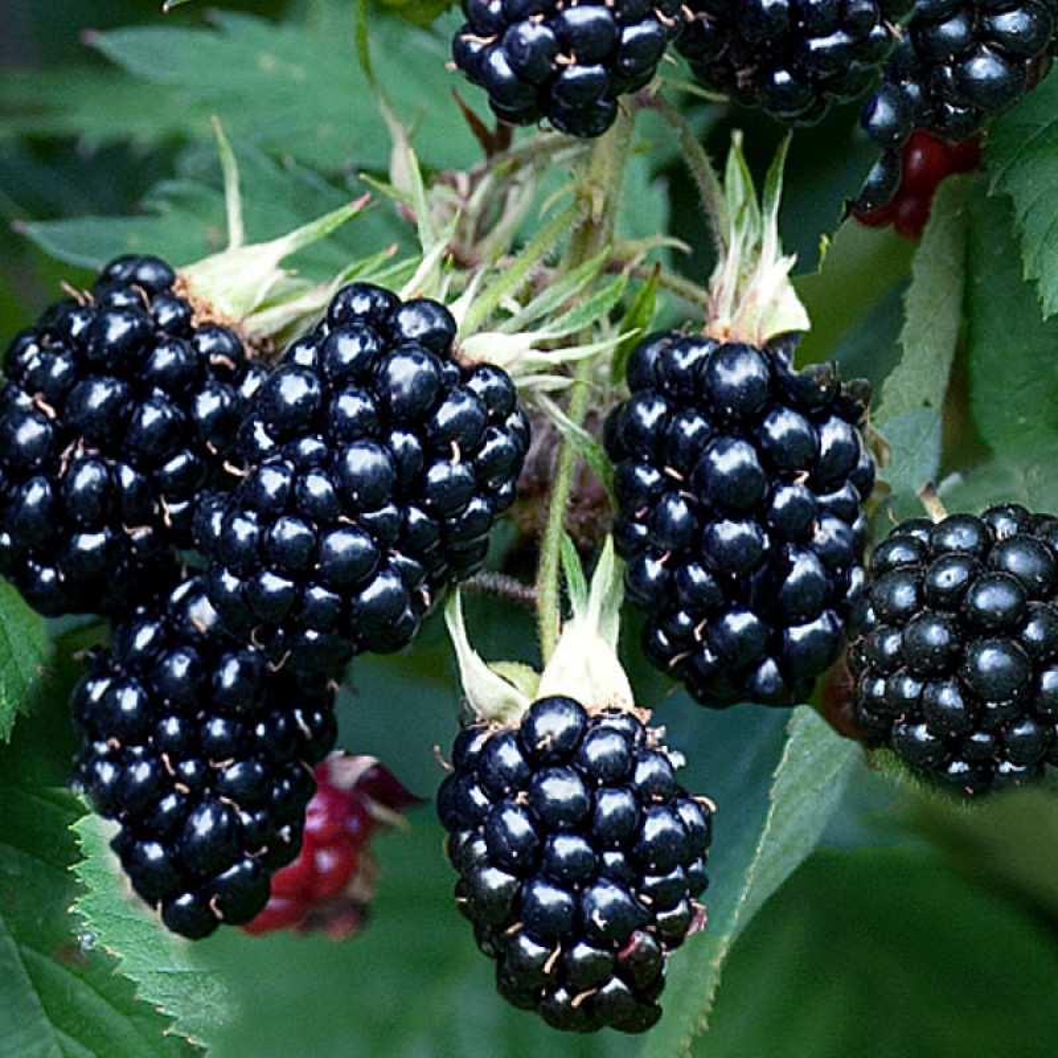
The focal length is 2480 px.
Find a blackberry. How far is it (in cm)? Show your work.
Pixel: (363, 482)
Endpoints: (270, 659), (450, 315)
Apparent size = sqrt((450 - 270)^2 + (659 - 315)^2) = 388 px
Physical size ≈ 2.5 cm
Distance from the camera = focal length * physical size / apparent size = 2480 * 2.5 / 388 = 16.0 cm
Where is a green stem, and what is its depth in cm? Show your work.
Pixel: (581, 249)
Endpoints: (545, 665), (624, 114)
Apparent size = sqrt((624 - 545)^2 + (665 - 114)^2) = 557 px
Physical size ≈ 4.1 cm
Distance from the camera = focal length * physical size / apparent size = 2480 * 4.1 / 557 = 18.3 cm
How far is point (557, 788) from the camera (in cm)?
15.8
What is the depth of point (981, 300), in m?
0.193
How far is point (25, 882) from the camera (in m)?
0.192
